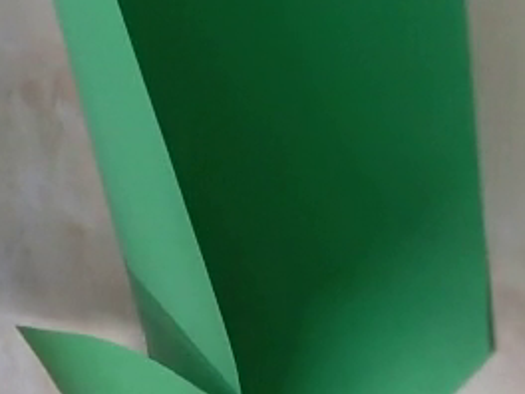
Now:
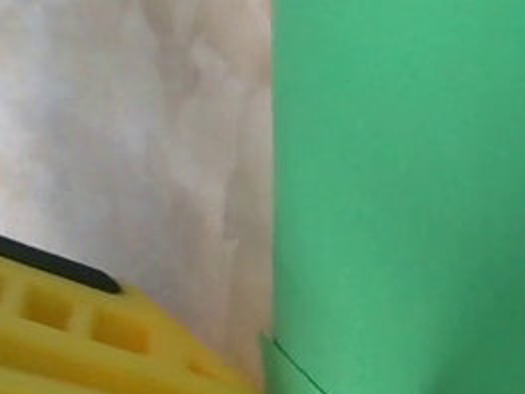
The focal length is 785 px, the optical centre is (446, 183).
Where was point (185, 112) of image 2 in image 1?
[59, 157]
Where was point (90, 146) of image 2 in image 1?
[4, 212]
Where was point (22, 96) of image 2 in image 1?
out of view
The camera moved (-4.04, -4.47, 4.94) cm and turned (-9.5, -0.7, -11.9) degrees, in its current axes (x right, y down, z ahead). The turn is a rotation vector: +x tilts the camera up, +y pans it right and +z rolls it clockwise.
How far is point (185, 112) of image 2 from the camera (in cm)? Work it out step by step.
Same point in image 1: (59, 157)
Lens distortion: small
Without the rotation = (59, 157) rotated by (9.5, 0.7, 11.9) degrees = (88, -55)
Shift in y = -55 − 112 = -167 px
Pixels from centre = -55 − 183 = -238 px
Depth = (focal length × move down − pixels from centre × move ahead) ÷ shift = (785 × (-4.47) − (-238) × 4.94) ÷ (-167) = (-3508.95 − (-1175.72)) ÷ (-167) = -2333.23 ÷ (-167) = 14.0 cm
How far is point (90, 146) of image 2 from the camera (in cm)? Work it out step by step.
Same point in image 1: (4, 212)
Lens distortion: small
Without the rotation = (4, 212) rotated by (9.5, 0.7, 11.9) degrees = (26, -10)
Shift in y = -10 − 146 = -156 px
Pixels from centre = -10 − 183 = -193 px
Depth = (focal length × move down − pixels from centre × move ahead) ÷ shift = (785 × (-4.47) − (-193) × 4.94) ÷ (-156) = (-3508.95 − (-953.42)) ÷ (-156) = -2555.53 ÷ (-156) = 16.4 cm
